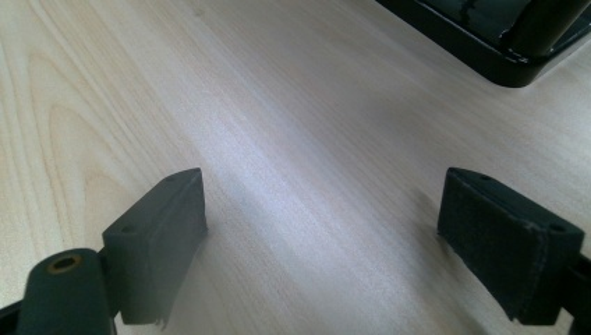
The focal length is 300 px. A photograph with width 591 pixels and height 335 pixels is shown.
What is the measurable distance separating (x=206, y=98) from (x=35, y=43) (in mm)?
99

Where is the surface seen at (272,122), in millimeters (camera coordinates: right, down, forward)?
(-9, -18, 125)

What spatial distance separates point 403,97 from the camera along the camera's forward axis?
13.0 cm

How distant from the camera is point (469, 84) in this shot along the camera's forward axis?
13.3cm

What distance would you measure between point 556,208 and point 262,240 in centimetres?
10.3

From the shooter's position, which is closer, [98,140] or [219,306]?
[219,306]

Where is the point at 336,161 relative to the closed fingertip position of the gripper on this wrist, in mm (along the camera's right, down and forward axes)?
(7, -9, 3)

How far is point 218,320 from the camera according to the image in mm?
90

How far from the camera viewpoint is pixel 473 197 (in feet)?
0.242

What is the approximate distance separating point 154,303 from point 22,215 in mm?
81

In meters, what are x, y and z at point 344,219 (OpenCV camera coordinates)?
(0.017, 0.018, 0.104)

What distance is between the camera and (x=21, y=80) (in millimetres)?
139

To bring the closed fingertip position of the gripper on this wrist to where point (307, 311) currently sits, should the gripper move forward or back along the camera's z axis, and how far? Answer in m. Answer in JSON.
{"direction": "back", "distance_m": 0.022}

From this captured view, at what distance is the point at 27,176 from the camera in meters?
0.114

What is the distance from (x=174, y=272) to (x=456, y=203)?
73 mm

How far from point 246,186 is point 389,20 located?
0.114 metres

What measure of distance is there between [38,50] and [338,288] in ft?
0.583

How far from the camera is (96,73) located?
0.140 meters

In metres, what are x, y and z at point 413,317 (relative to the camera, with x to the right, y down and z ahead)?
(0.035, 0.045, 0.089)

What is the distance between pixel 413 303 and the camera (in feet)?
0.299

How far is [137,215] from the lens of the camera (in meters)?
0.064

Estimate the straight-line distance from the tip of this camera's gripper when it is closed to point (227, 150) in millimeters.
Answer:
38

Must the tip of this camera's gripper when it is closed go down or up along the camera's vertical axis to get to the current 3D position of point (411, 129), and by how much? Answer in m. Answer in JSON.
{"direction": "up", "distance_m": 0.022}

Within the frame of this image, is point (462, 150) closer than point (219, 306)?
No
